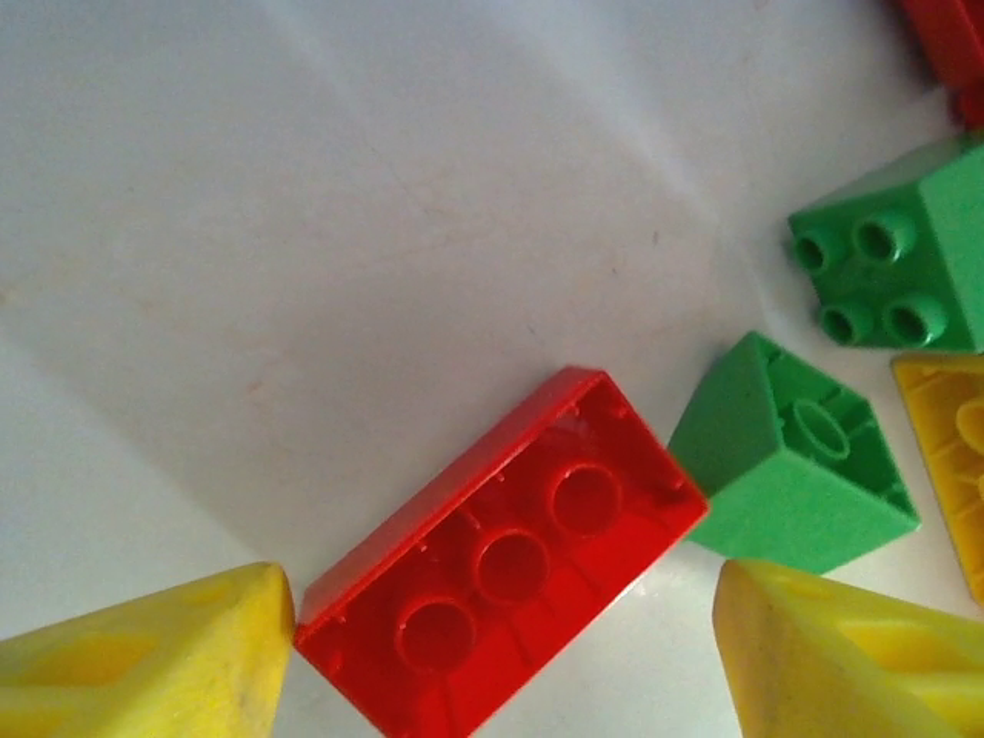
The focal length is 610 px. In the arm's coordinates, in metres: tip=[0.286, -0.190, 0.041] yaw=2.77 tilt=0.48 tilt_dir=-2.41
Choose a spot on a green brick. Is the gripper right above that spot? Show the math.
Green brick: at (784, 446)
Spot straight below the gripper: (494, 579)
Gap right in the image ≈ 0.045 m
Gap up in the image ≈ 0.021 m
Image right, in the arm's axes = (cos(yaw), sin(yaw)) = (cos(2.77), sin(2.77)) = (-0.932, 0.363)
Image up, in the arm's axes = (-sin(yaw), cos(yaw)) = (-0.363, -0.932)
Move = gap right * image right + gap up * image up = 0.045 * (-0.932, 0.363) + 0.021 * (-0.363, -0.932) = (-0.050, -0.003) m
Target = tip + move = (0.286, -0.190) + (-0.050, -0.003) = (0.236, -0.193) m
Distance to move = sqrt((-0.050)^2 + (-0.003)^2) = 0.050 m
Lined up (within 0.02 m)? 0.050 >= 0.02, so no
